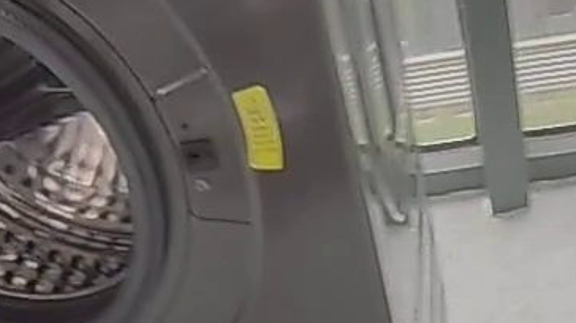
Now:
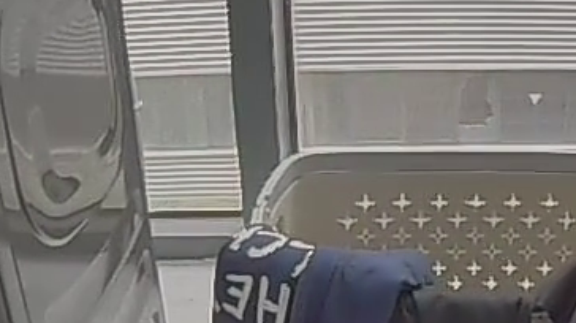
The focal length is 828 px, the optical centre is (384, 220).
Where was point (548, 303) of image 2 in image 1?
out of view
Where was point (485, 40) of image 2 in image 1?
out of view
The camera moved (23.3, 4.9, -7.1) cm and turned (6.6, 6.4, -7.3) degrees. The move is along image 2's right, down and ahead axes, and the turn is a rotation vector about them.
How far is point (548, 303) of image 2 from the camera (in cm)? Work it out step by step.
Match in image 1: out of view, so can't triangulate
Depth by eye ≈ 65.0 cm
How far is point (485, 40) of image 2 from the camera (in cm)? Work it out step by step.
Match in image 1: out of view, so can't triangulate
Depth by eye ≈ 135.2 cm
